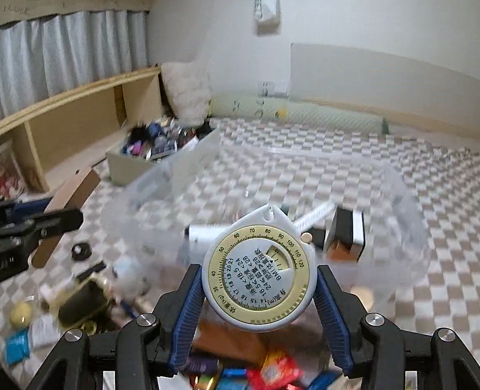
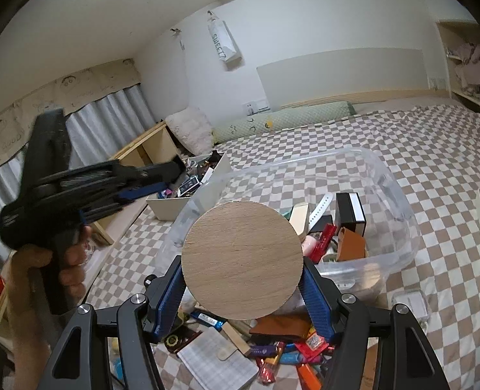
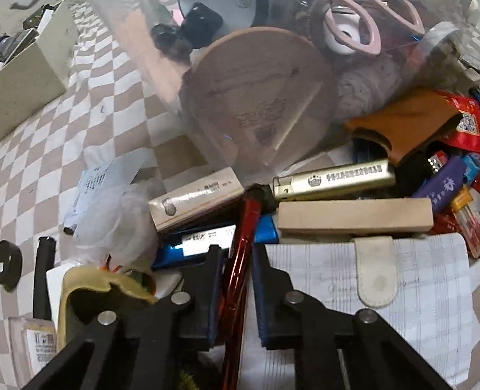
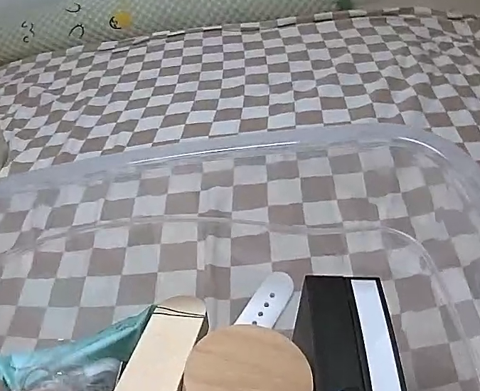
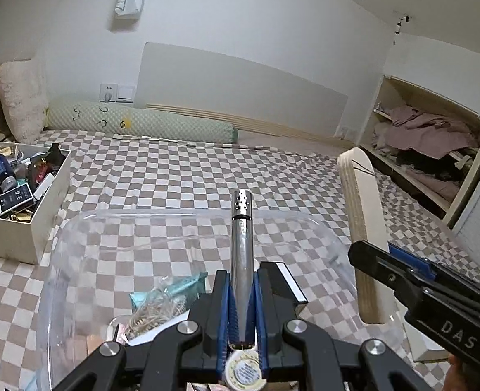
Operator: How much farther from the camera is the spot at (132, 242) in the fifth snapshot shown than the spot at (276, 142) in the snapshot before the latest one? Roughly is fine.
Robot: 99 mm
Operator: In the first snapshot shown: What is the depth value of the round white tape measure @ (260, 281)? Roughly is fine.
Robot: 103 mm
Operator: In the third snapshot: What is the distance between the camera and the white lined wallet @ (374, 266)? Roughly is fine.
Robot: 111 mm
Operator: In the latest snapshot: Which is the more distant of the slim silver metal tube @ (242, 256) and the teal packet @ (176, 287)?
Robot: the teal packet
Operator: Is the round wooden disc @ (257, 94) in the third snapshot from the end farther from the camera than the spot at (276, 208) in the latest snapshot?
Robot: no
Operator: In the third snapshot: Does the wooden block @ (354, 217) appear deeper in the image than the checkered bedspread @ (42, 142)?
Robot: no
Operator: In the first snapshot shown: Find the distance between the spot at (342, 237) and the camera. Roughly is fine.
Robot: 340 mm
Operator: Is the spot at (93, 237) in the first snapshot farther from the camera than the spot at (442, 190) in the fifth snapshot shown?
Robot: no
